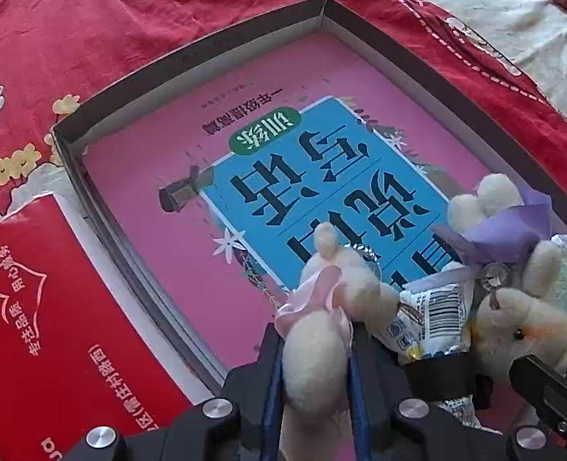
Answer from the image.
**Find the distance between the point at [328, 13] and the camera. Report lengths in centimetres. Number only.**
27.0

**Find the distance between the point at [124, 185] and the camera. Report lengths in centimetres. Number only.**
20.8

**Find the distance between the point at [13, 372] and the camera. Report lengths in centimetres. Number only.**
9.1

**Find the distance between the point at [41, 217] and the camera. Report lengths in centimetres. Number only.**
11.6

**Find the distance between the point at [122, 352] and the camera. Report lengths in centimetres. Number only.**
10.2

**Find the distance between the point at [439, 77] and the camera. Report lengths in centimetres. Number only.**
23.3

